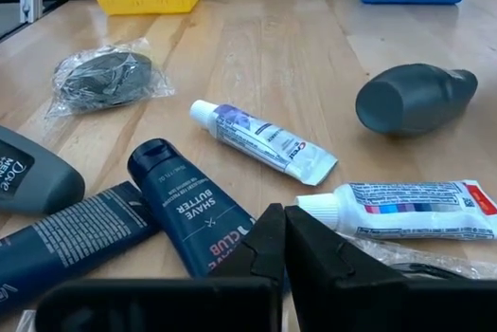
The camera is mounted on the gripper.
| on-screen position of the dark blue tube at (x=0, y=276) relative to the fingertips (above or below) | below |
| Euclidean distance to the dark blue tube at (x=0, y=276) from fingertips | 4.5 inches |
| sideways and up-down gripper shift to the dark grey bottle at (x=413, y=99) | right 3.2 inches, up 1.2 inches |
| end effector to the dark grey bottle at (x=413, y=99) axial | 3.2 inches |
